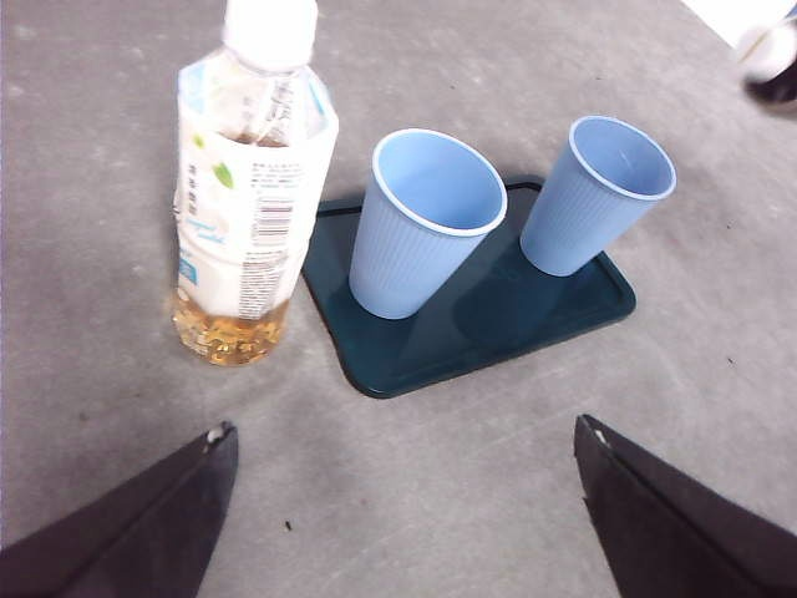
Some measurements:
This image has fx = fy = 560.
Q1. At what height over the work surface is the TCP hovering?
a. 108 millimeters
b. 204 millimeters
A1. b. 204 millimeters

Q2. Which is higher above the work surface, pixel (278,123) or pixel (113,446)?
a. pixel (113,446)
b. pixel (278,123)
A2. b. pixel (278,123)

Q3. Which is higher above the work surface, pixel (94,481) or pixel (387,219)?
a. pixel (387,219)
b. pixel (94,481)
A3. a. pixel (387,219)

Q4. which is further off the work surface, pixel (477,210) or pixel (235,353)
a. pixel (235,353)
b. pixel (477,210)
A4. b. pixel (477,210)

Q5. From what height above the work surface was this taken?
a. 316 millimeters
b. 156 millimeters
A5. a. 316 millimeters

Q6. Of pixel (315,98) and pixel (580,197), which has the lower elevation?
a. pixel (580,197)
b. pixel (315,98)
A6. a. pixel (580,197)

